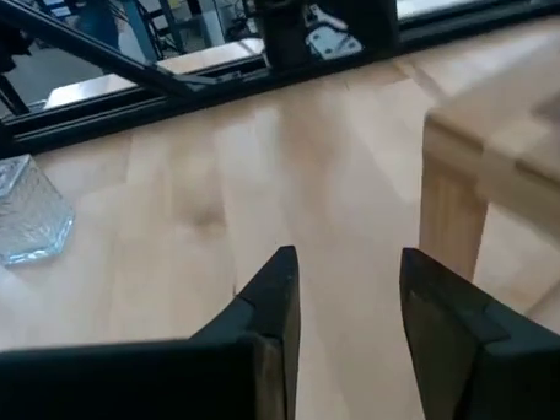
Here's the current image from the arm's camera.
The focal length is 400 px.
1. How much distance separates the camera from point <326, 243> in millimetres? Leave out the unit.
300
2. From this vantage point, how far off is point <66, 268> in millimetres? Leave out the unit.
343
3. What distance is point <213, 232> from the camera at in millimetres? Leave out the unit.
336
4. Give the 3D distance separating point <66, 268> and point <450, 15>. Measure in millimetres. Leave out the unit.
550
